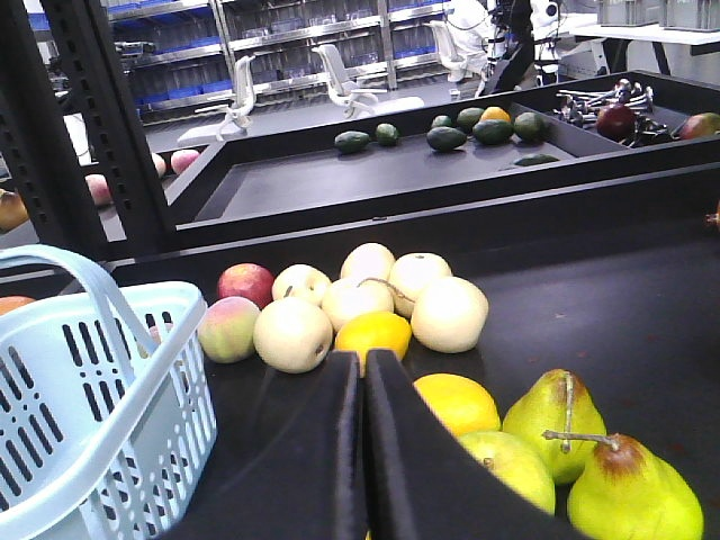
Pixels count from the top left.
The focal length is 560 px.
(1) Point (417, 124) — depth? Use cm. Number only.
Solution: 157.2
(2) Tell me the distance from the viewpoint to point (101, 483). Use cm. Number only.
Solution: 33.3
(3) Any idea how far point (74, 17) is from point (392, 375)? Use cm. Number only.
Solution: 79.4
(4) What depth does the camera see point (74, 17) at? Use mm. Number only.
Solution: 725
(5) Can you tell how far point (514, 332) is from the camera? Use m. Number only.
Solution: 0.619
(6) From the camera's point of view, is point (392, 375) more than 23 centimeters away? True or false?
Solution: false
